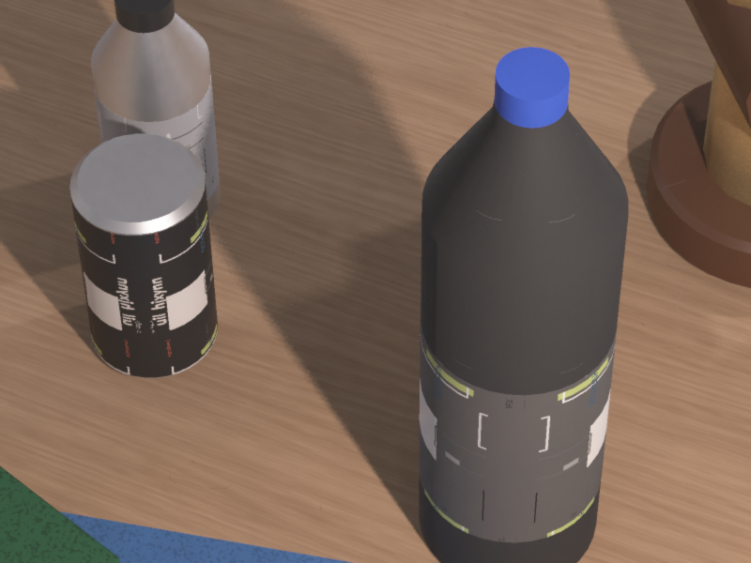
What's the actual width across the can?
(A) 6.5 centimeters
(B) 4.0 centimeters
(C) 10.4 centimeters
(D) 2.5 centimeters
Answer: A
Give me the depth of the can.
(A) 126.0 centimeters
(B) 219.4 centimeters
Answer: A
